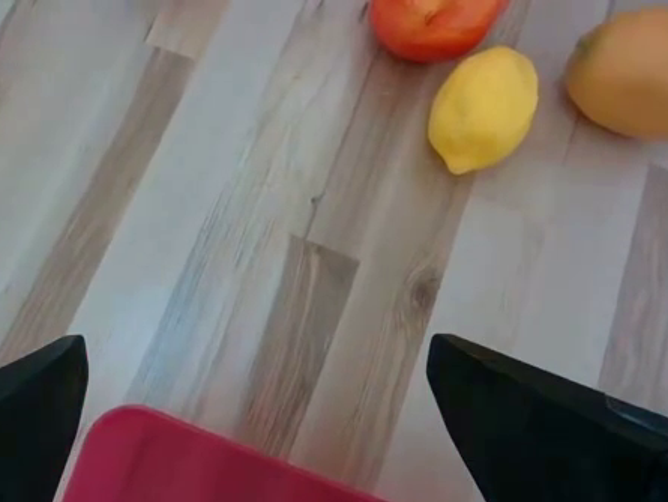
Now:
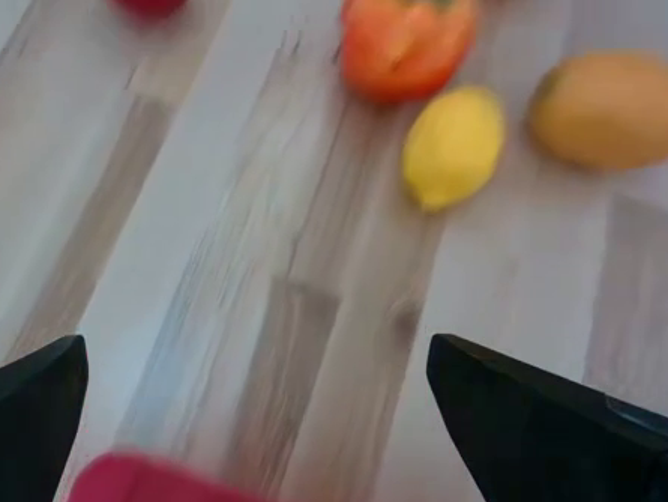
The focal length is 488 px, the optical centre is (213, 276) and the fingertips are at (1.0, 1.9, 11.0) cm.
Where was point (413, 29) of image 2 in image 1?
out of view
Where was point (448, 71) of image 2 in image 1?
[482, 30]
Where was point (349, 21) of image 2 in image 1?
out of view
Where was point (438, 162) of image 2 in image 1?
[467, 125]
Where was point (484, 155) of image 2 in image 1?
[514, 120]
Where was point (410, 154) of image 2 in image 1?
[438, 116]
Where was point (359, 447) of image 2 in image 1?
[373, 413]
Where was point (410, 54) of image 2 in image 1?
[444, 9]
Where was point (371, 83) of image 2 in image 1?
[401, 39]
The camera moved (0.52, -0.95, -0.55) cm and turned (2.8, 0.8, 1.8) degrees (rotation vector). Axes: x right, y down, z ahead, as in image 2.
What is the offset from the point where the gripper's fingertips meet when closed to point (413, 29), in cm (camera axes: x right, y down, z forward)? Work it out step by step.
Same point in image 1: out of view, so can't triangulate
Depth by eye ≈ 25.5 cm
Right of the camera ≈ 10.6 cm
Down from the camera ≈ -13.0 cm
From the fingertips = (right, down, depth) − fingertips = (10.6, -13.0, 25.5) − (1.0, 1.9, 11.0) = (9.6, -14.9, 14.5) cm
Between the fingers? no
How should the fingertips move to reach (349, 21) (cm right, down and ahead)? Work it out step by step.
Same point in image 1: out of view, so can't triangulate
Depth by eye ≈ 27.2 cm
Right of the camera = (x − centre x) × depth ÷ focal length = (349 − 213) × 27.2 ÷ 488 = 7.6 cm
Down from the camera = (y − centre y) × depth ÷ focal length = (21 − 276) × 27.2 ÷ 488 = -14.2 cm
From the fingertips = (right, down, depth) − fingertips = (7.6, -14.2, 27.2) − (1.0, 1.9, 11.0) = (6.6, -16.1, 16.2) cm
Between the fingers? no
